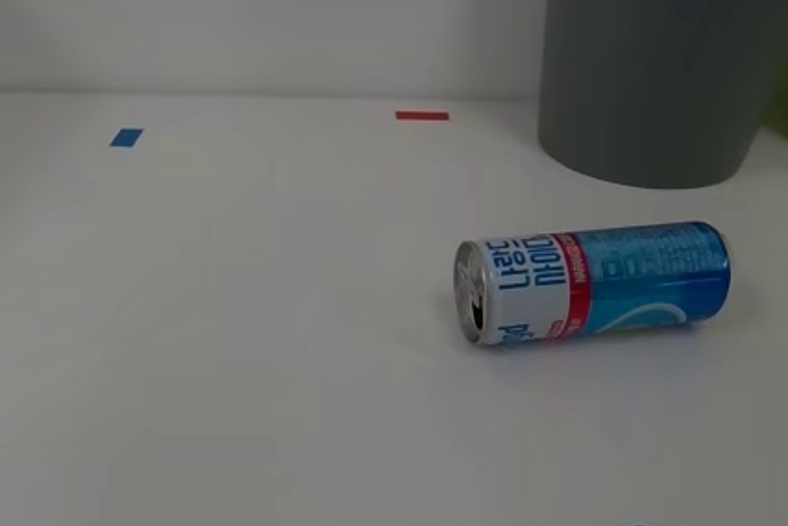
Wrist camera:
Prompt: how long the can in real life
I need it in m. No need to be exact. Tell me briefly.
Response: around 0.14 m

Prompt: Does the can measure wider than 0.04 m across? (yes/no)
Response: yes

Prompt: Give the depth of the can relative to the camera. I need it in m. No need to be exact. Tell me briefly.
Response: About 0.35 m.

